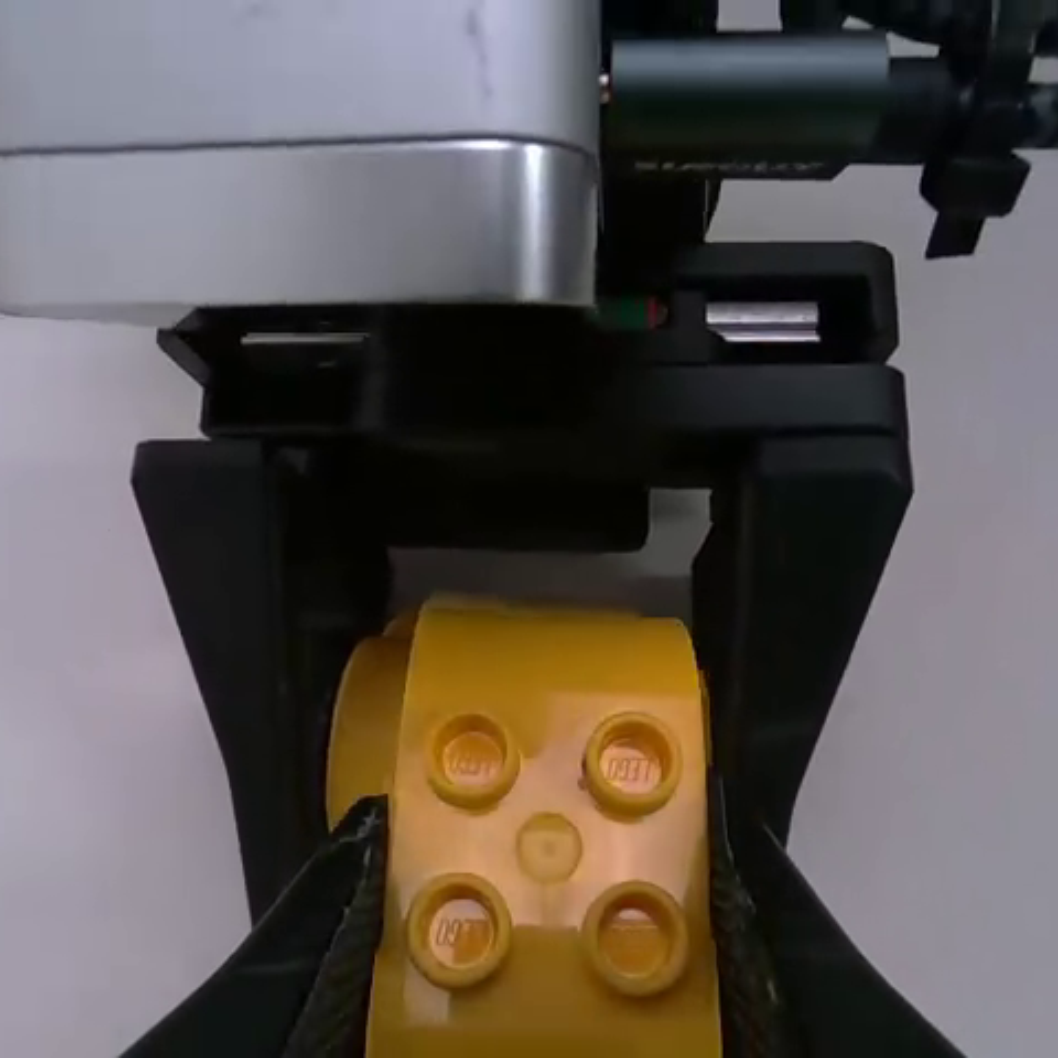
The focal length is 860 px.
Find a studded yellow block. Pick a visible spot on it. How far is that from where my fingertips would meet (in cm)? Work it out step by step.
Where the fingertips would meet: pixel (521, 849), depth ≈ 9.5 cm
Studded yellow block: pixel (530, 739), depth ≈ 9.0 cm
Ahead = object depth − fingertip depth = 9.0 − 9.5 = -0.5 cm
Right of the fingertips ≈ 0.1 cm
Down from the fingertips ≈ -1.3 cm
Total distance = √(ahead² + right² + down²) = √((-0.5)² + 0.1² + (-1.3)²) = 1.4 cm
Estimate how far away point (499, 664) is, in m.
0.096
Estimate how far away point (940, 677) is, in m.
0.162
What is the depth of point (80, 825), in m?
0.151
